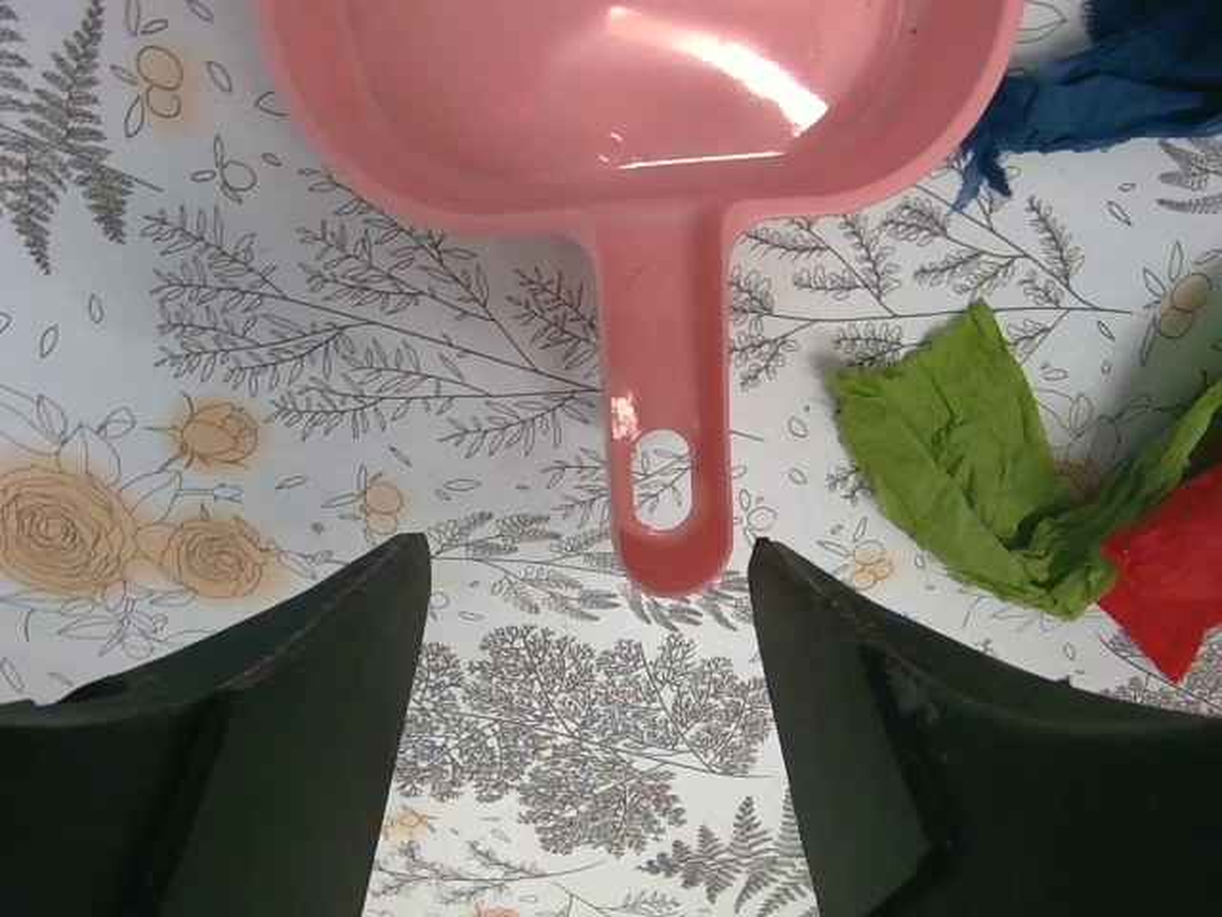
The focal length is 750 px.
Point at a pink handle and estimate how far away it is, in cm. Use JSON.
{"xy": [659, 258], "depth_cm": 14.7}
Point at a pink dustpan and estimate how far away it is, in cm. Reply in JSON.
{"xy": [638, 128], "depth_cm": 16.6}
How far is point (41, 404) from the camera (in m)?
0.186
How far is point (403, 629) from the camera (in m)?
0.132
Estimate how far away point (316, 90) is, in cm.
14.5
